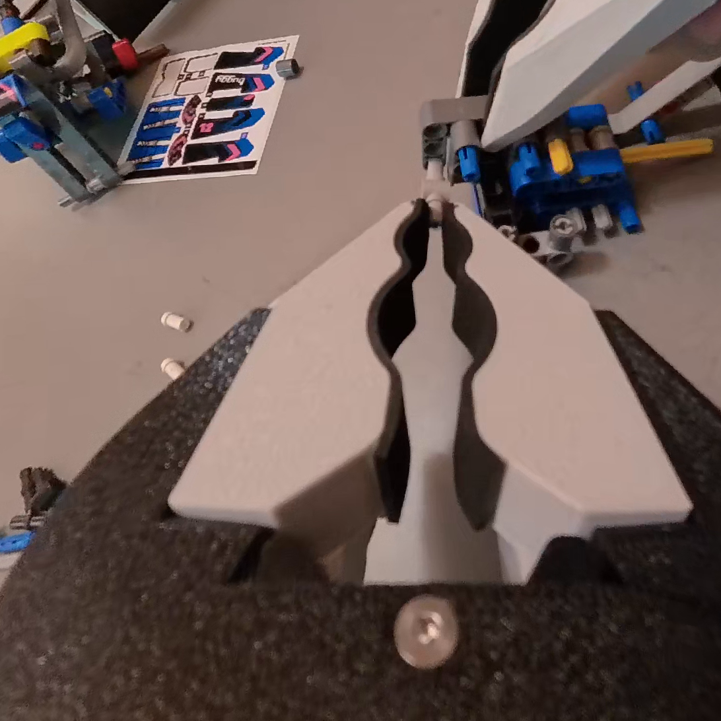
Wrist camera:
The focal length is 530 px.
Relative to the camera, point x=93, y=131 sits at a depth of 28.0 cm.
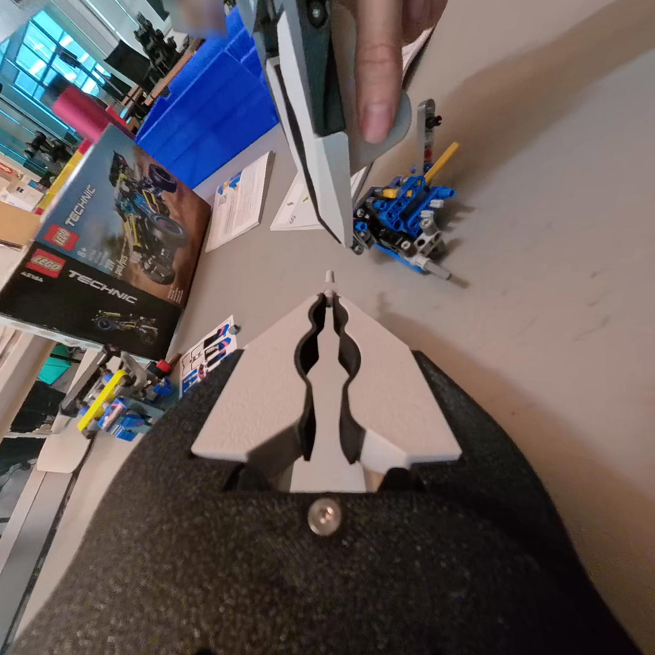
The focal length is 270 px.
Relative to the camera, point x=515, y=329 sits at a depth of 13.6 cm.
